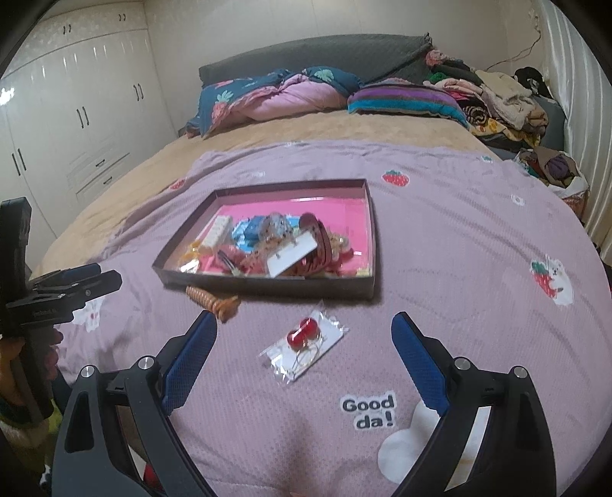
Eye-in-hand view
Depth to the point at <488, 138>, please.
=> 104.3 cm
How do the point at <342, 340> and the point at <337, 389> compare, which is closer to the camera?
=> the point at <337, 389>
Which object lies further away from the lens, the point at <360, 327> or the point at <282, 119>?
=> the point at <282, 119>
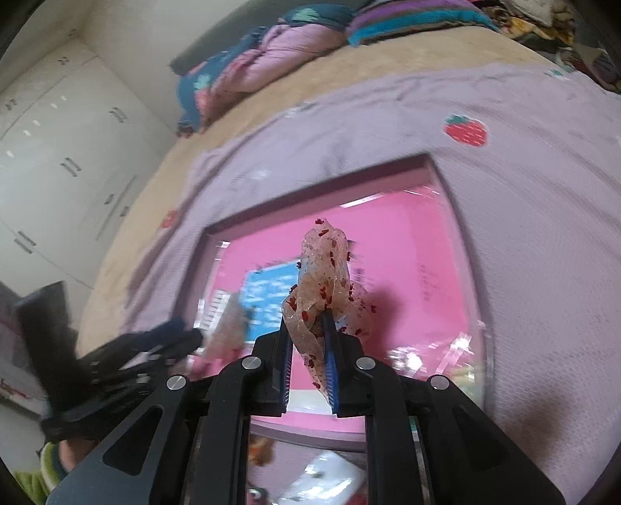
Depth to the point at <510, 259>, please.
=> 14.4 cm
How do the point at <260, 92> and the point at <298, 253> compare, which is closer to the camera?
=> the point at <298, 253>
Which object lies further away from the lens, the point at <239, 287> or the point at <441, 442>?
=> the point at <239, 287>
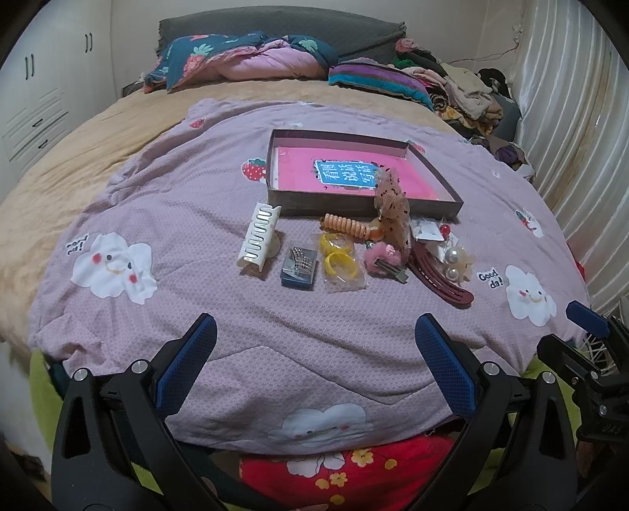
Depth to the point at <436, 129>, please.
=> 76.2 cm
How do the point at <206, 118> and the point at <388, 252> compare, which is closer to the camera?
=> the point at <388, 252>
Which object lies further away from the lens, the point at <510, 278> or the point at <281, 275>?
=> the point at <510, 278>
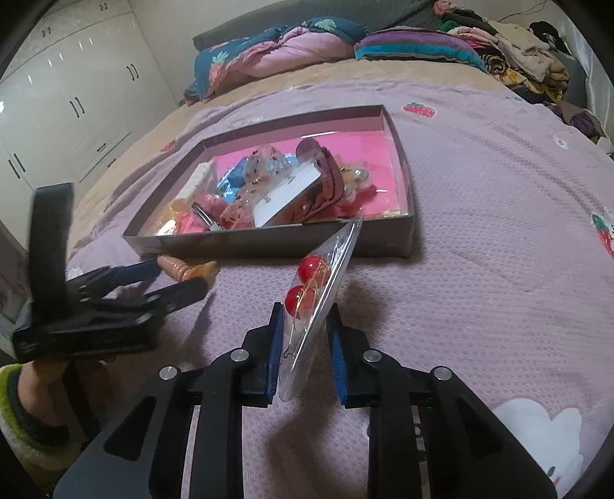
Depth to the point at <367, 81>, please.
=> 46.0 cm
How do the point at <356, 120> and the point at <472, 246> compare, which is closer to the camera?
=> the point at <472, 246>
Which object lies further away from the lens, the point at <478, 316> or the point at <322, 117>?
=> the point at <322, 117>
